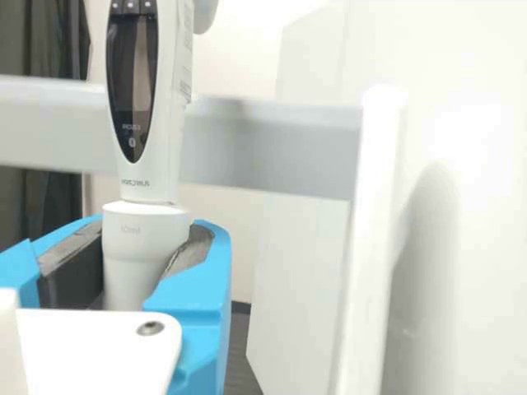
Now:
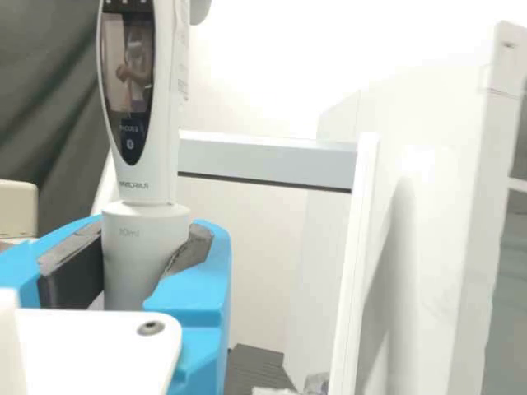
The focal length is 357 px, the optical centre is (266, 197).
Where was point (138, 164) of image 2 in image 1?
moved
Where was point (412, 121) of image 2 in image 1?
[458, 63]
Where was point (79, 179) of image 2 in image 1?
out of view
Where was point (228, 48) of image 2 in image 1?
out of view
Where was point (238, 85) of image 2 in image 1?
out of view
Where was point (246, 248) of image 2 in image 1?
[201, 192]
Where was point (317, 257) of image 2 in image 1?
[286, 241]
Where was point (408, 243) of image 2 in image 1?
[442, 282]
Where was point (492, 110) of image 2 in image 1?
out of view
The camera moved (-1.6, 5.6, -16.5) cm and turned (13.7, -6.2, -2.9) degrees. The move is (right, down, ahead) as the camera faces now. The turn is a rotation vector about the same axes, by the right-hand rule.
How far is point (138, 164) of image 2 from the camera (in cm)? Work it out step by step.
Same point in image 1: it moved, so can't triangulate
Depth by eye ≈ 10.2 cm
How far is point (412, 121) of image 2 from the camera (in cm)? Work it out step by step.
Same point in image 1: (458, 63)
Lens distortion: small
Corrected for the turn = (458, 63) rotated by (-13.7, 6.2, 2.9) degrees = (503, 159)
Parallax in x = 503 - 412 = 91 px
Pixels from centre = 503 - 266 = 237 px
Depth = (focal length × move right - pixels from centre × move ahead) / parallax = (357 × (-1.6) - 237 × (-16.5)) / 91 = (-571.2 - (-3910.5)) / 91 = 3339.3 / 91 = 36.7 cm
